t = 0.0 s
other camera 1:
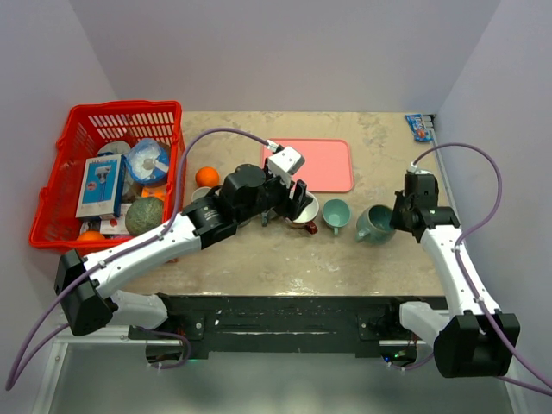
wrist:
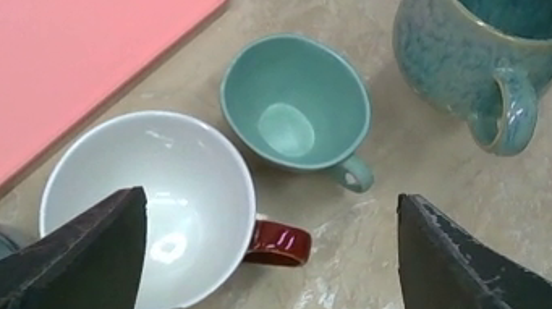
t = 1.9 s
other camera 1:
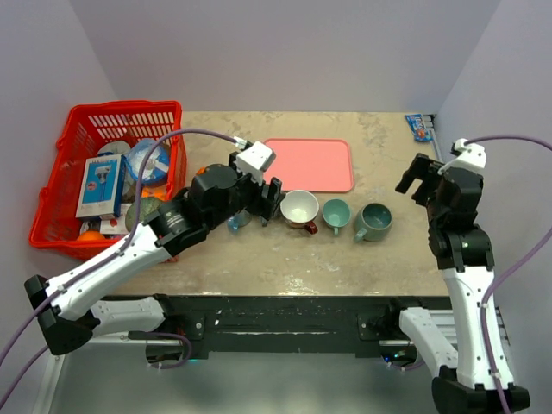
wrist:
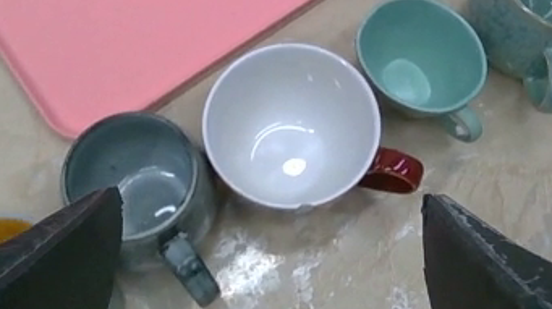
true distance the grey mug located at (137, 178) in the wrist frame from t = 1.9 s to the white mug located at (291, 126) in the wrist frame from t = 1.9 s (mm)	117
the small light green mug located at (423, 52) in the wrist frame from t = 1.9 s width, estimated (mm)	96
